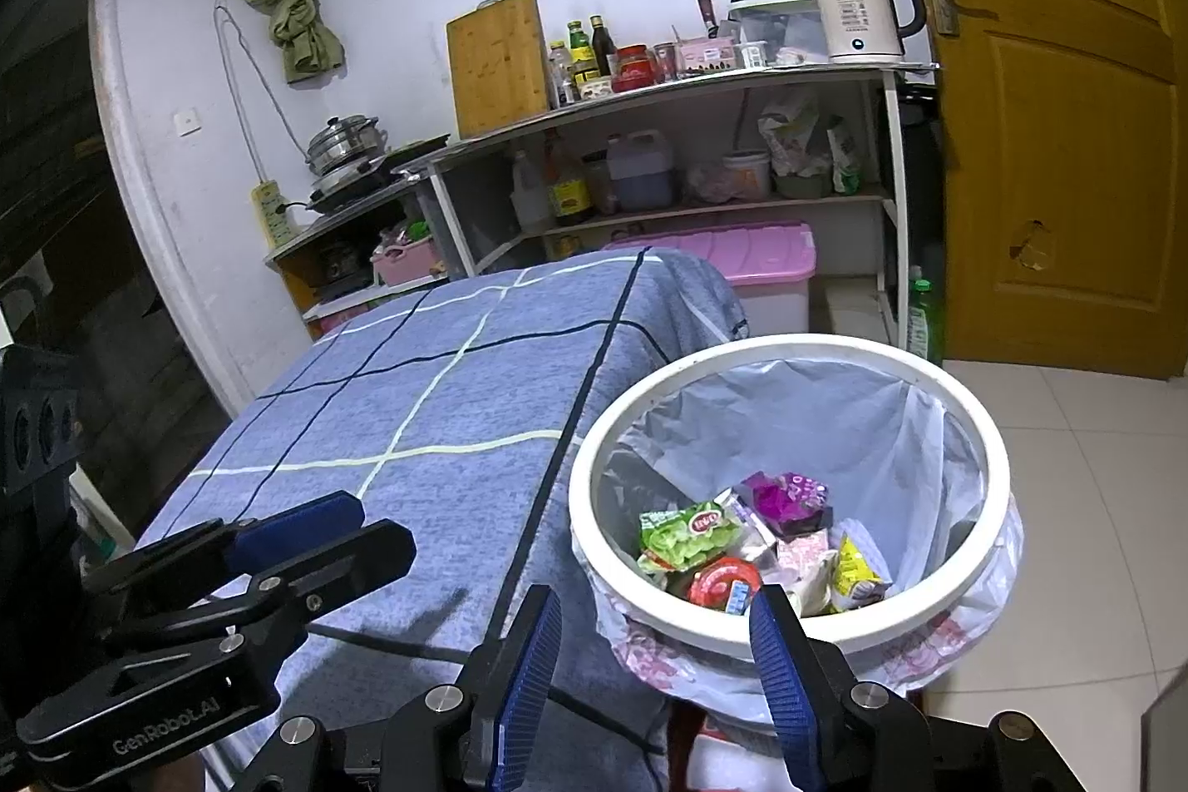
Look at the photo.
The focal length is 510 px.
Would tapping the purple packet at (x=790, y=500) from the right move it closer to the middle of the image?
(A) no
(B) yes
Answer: (B)
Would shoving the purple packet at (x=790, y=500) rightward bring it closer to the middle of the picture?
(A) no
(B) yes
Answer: (A)
